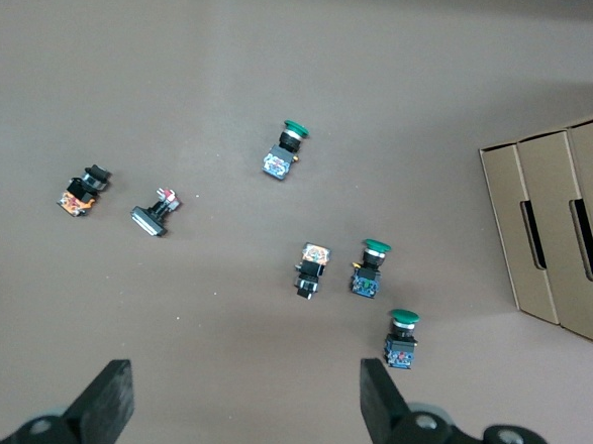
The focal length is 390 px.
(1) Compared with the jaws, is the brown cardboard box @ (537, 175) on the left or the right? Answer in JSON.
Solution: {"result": "right"}
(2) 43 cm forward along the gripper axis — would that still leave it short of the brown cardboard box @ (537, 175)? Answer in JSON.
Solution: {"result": false}
